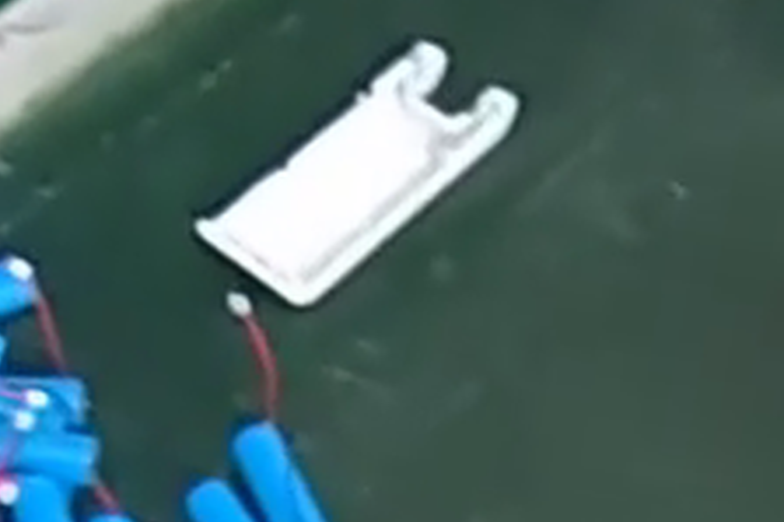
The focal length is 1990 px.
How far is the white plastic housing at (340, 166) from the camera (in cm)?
60.9
